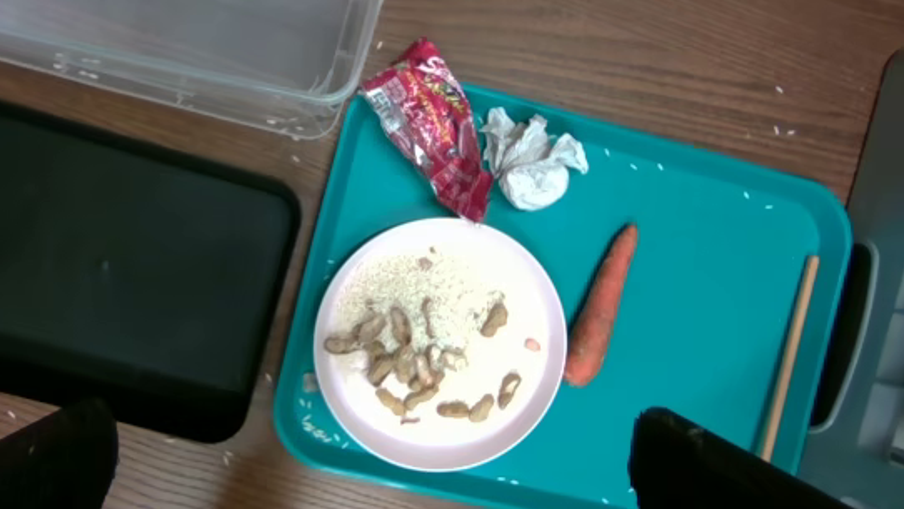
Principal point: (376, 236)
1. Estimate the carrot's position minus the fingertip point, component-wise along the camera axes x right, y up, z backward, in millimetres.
(159, -40, -302)
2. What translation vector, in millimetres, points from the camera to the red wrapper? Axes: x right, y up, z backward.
(29, 98, -385)
